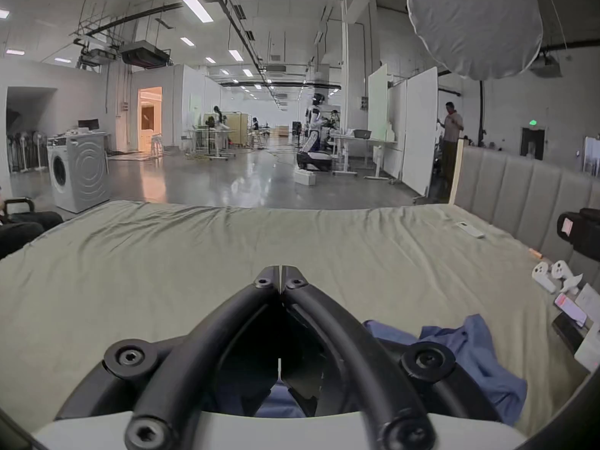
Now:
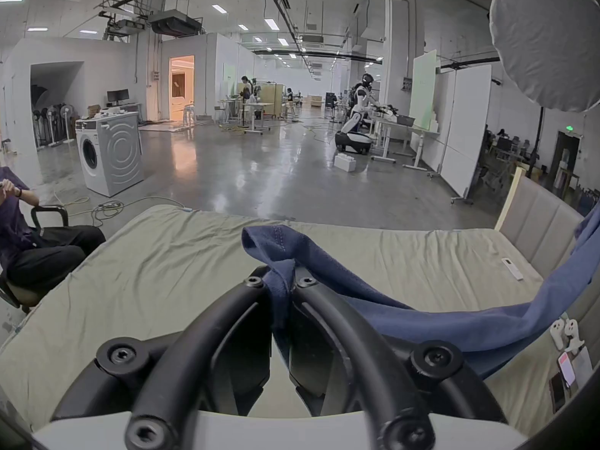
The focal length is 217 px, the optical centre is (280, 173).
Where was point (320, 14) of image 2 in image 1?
[283, 45]
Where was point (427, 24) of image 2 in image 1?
[384, 46]
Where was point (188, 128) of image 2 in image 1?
[156, 157]
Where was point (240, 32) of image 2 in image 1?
[207, 65]
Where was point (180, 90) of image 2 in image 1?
[149, 123]
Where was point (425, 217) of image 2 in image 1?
hidden
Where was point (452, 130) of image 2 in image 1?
[408, 136]
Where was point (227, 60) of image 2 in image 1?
[194, 91]
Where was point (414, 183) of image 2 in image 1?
[376, 191]
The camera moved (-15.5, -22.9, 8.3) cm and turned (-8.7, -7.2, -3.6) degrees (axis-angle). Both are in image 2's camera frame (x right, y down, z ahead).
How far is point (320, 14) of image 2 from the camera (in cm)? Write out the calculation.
Match in image 1: (283, 45)
Lens distortion: too large to triangulate
Depth by eye ≈ 626.0 cm
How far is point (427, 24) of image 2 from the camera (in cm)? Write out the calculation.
Match in image 1: (384, 46)
Lens distortion: too large to triangulate
Depth by eye ≈ 448.2 cm
